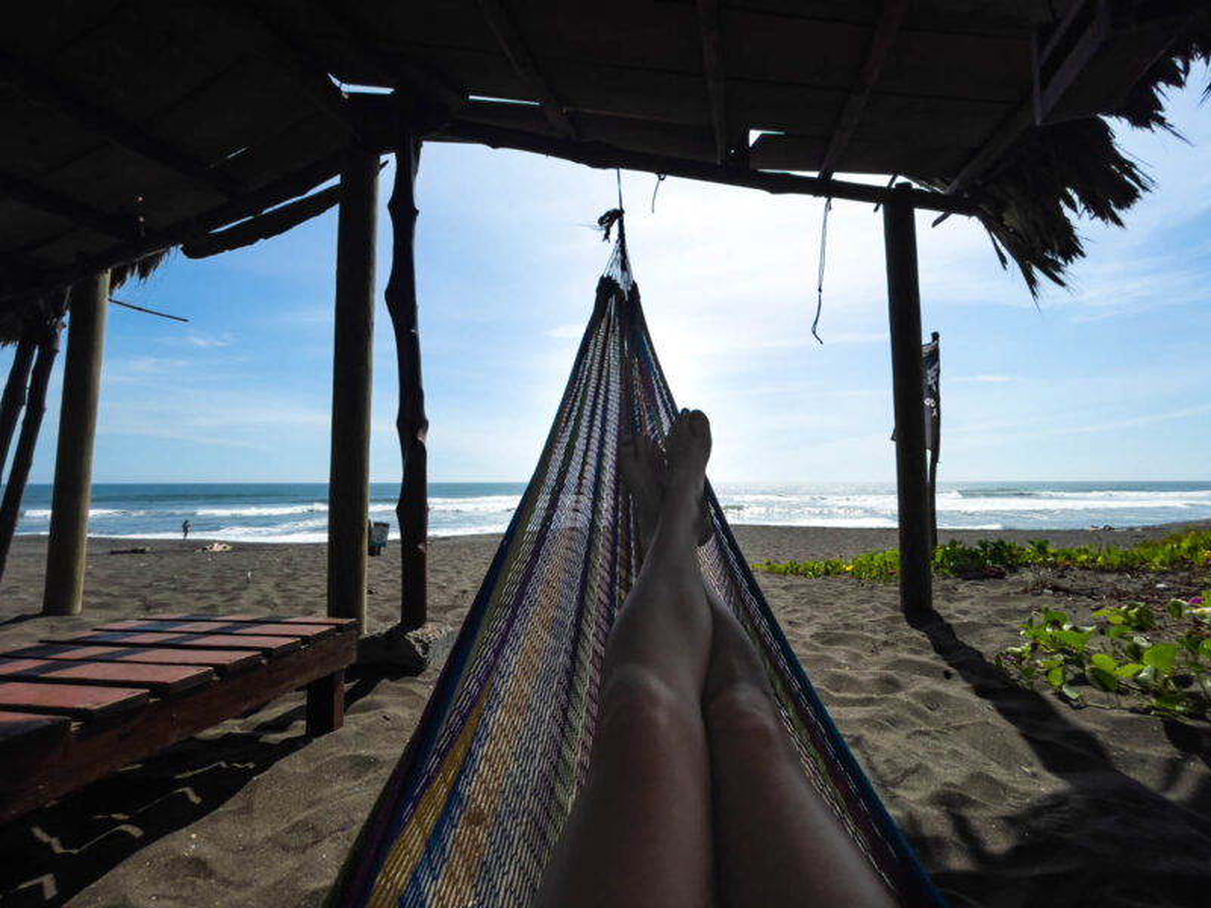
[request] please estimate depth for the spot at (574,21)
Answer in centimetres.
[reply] 275.1 cm.
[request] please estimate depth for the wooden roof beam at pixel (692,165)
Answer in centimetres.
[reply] 359.3 cm.
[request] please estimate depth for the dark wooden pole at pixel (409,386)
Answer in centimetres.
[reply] 330.2 cm.
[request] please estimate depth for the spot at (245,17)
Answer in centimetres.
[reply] 282.0 cm.
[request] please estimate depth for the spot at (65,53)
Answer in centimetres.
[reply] 302.8 cm.
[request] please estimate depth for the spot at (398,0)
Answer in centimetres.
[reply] 273.4 cm.
